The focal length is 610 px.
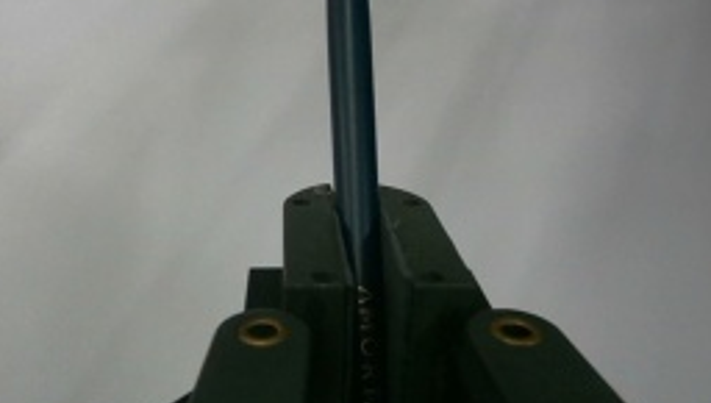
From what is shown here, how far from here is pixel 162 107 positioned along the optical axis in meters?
0.24

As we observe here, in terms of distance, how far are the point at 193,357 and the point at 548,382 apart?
0.473 feet

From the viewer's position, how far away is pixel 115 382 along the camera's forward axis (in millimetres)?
178

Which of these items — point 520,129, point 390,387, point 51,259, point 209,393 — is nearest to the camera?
point 209,393

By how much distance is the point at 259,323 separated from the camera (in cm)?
7.1

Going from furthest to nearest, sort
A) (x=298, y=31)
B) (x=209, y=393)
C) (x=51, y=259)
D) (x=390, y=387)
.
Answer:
(x=298, y=31), (x=51, y=259), (x=390, y=387), (x=209, y=393)

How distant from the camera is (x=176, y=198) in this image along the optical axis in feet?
0.72

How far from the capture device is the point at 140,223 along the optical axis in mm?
211

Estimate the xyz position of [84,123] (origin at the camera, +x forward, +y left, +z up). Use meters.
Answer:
(0.236, 0.110, 0.032)

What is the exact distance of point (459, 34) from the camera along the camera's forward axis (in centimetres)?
28.6

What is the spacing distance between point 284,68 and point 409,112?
0.06 meters

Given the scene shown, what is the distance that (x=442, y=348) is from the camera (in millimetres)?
78

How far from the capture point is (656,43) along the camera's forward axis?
0.959 feet

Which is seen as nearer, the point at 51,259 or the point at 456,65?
the point at 51,259

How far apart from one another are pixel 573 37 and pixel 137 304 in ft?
0.74

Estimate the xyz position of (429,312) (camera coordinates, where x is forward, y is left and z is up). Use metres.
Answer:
(0.077, -0.009, -0.014)

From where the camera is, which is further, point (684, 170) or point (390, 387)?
point (684, 170)

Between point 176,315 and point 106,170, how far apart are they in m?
0.07

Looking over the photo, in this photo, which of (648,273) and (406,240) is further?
(648,273)

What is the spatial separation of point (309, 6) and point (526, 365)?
25.4 centimetres

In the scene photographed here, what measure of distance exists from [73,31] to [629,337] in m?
0.26

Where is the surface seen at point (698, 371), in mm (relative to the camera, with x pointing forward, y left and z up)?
(199, -107, -53)

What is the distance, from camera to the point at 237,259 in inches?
8.12
